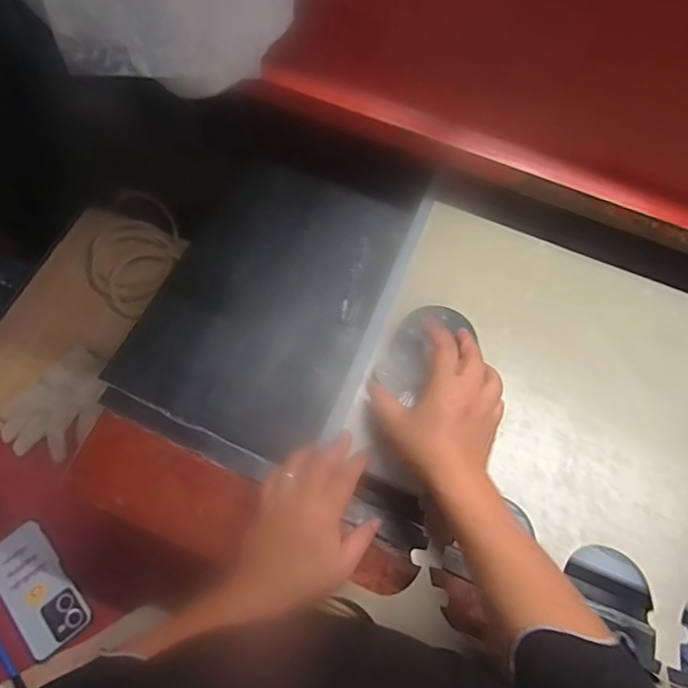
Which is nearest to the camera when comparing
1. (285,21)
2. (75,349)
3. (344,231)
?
(285,21)

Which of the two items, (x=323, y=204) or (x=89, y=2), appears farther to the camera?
(x=323, y=204)

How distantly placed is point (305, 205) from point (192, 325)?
20.9 centimetres

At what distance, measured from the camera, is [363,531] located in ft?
1.449

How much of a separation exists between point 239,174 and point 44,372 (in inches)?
17.64

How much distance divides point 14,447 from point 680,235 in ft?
2.915

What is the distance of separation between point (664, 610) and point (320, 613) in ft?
0.955

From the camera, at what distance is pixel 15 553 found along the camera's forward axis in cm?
67.9

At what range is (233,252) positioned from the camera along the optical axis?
1.923 feet

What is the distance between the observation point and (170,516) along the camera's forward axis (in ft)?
1.557

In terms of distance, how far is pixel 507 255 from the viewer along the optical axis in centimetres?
55.7

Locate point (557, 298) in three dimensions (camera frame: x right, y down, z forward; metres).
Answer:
(0.225, -0.048, 0.548)

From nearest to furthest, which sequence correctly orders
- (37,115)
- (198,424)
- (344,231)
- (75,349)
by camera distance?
(198,424)
(344,231)
(75,349)
(37,115)

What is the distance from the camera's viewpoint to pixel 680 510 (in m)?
0.476

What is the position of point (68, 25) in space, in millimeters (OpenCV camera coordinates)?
(-184, -212, 339)

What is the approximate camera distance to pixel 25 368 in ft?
2.590

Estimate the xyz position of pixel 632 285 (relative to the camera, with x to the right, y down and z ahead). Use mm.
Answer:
(314, -64, 568)

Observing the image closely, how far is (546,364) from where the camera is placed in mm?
523

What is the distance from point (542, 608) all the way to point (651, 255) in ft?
1.915

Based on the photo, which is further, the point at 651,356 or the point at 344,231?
the point at 344,231

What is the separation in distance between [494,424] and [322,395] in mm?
176

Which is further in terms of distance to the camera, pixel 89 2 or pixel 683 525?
pixel 683 525

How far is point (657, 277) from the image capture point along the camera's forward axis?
74.3 cm
